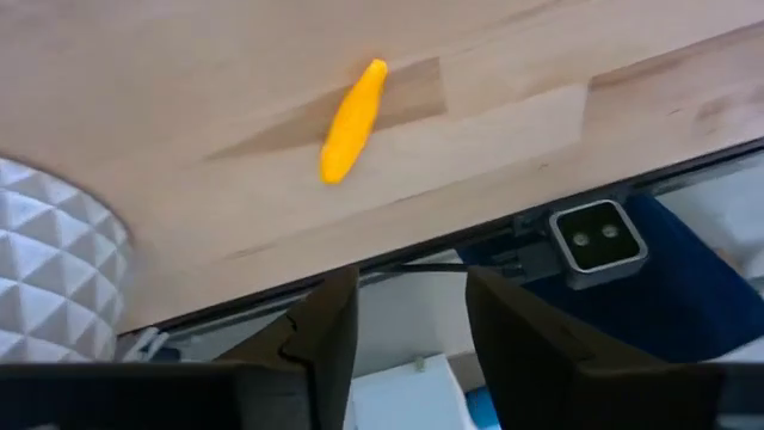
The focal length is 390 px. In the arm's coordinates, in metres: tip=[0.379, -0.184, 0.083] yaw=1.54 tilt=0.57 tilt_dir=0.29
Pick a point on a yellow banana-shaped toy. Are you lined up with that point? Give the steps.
Yellow banana-shaped toy: pixel (356, 112)
Spot straight below the gripper: (366, 104)
Gap right in the image ≈ -0.005 m
Gap up in the image ≈ -0.004 m
Image right, in the arm's axes = (cos(yaw), sin(yaw)) = (cos(1.54), sin(1.54)) = (0.031, 1.000)
Image up, in the arm's axes = (-sin(yaw), cos(yaw)) = (-1.000, 0.031)
Move = gap right × image right + gap up × image up = -0.005 × (0.031, 1.000) + (-0.004) × (-1.000, 0.031) = (0.004, -0.005) m
Goal = tip + move = (0.379, -0.184) + (0.004, -0.005) = (0.383, -0.189) m
Length of the move = √(0.004² + (-0.005)²) = 0.006 m
Lined up (within 0.02 m)? 0.006 < 0.02, so yes
